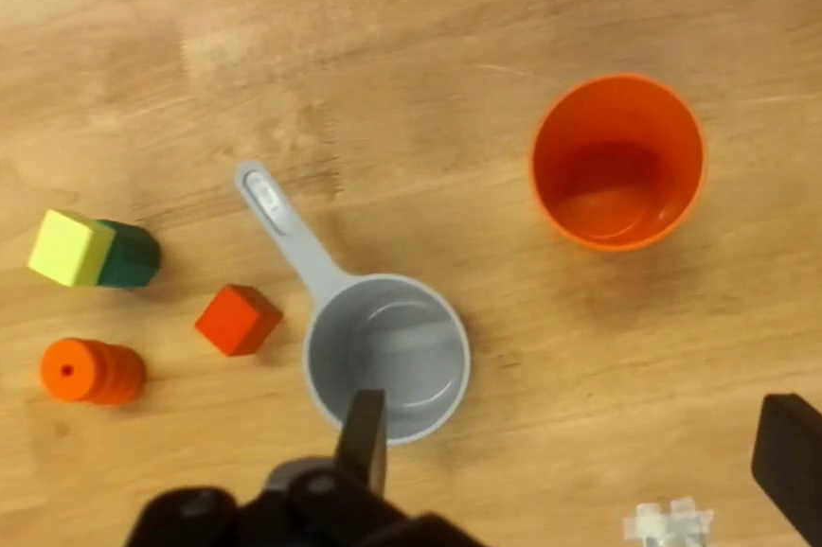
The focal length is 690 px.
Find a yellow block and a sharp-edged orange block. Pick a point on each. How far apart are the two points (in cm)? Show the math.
Yellow block: at (64, 247), depth ≈ 36.8 cm
Sharp-edged orange block: at (234, 322), depth ≈ 38.8 cm
Gap across the image ≈ 9.2 cm
Depth gap = 38.8 - 36.8 = 2.0 cm
Distance = √(gap across the image² + depth gap²) = √(9.2² + 2.0²) = 9.4 cm
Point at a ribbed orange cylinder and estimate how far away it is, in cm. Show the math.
Location: (105, 374)
Edge pixels: (90, 403), (96, 340)
Span in the image = √((96 - 90)² + (403 - 340)²) = 63 px
Physical span ≈ 3.7 cm
Distance = focal length × physical span / span in the image = 690 × 3.7 / 63 = 40.5 cm
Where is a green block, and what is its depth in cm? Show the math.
Location: (134, 256)
Edge pixels: (128, 288), (129, 225)
Span in the image = √((129 - 128)² + (288 - 225)²) = 63 px
Physical span ≈ 3.7 cm
Distance = focal length × physical span / span in the image = 690 × 3.7 / 63 = 40.5 cm
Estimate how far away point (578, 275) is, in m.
0.39
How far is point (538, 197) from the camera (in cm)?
31.6
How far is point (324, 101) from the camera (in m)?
0.41
